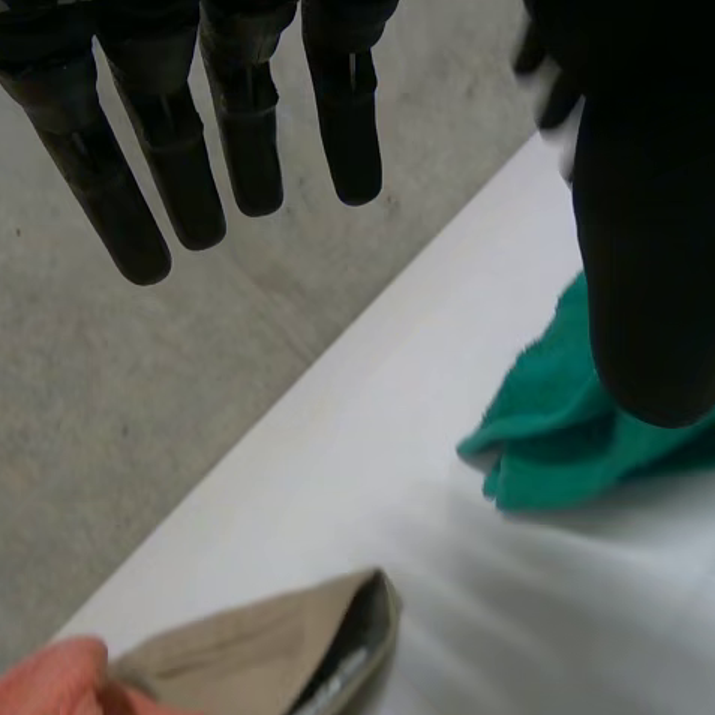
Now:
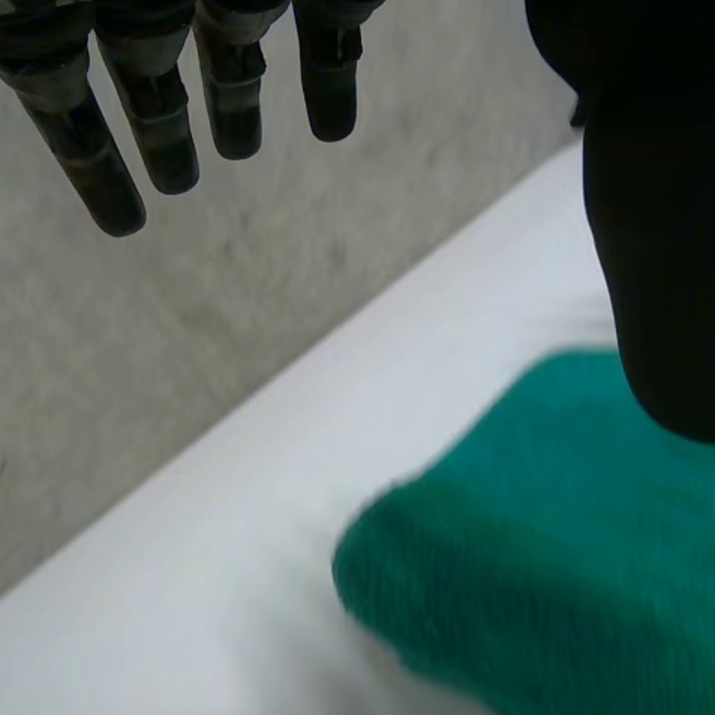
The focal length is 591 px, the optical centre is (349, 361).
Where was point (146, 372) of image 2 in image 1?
[233, 335]
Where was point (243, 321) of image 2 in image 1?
[313, 277]
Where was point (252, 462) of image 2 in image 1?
[341, 398]
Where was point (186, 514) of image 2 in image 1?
[289, 451]
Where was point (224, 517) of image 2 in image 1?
[324, 446]
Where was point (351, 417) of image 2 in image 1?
[426, 343]
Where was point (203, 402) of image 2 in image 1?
[287, 356]
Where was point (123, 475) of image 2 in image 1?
[227, 430]
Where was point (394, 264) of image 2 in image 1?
[447, 204]
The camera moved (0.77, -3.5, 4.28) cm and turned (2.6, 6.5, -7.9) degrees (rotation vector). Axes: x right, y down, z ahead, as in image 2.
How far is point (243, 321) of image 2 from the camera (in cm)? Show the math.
Match in image 1: (313, 277)
Lens distortion: small
Without the rotation = (313, 277) rotated by (-2.6, -6.5, 7.9) degrees = (256, 294)
Shift in y = 294 − 321 = -27 px
Pixels from centre = 294 − 361 = -67 px
Depth = (focal length × move down − pixels from centre × move ahead) ÷ shift = (591 × (-3.5) − (-67) × 4.28) ÷ (-27) = (-2068.5 − (-286.76)) ÷ (-27) = -1781.74 ÷ (-27) = 66.0 cm
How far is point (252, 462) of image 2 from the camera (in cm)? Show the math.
Match in image 1: (341, 398)
Lens distortion: small
Without the rotation = (341, 398) rotated by (-2.6, -6.5, 7.9) degrees = (267, 419)
Shift in y = 419 − 462 = -43 px
Pixels from centre = 419 − 361 = 58 px
Depth = (focal length × move down − pixels from centre × move ahead) ÷ shift = (591 × (-3.5) − 58 × 4.28) ÷ (-43) = (-2068.5 − 248.24) ÷ (-43) = -2316.74 ÷ (-43) = 53.9 cm
